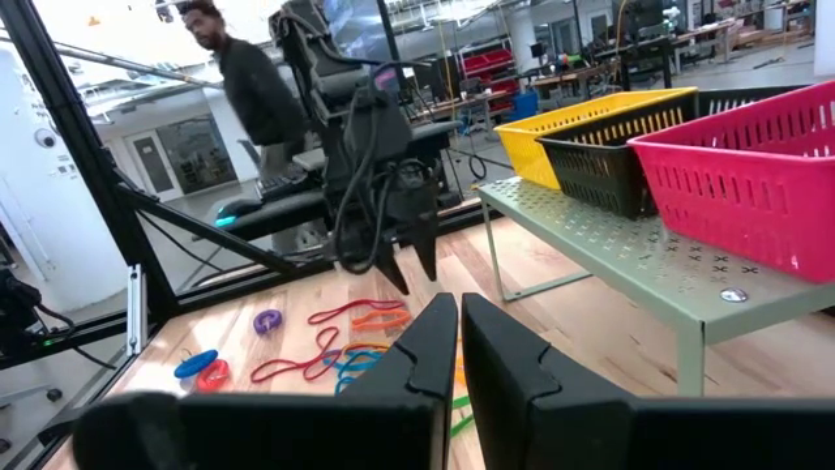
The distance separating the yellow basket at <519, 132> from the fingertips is 0.310 meters.
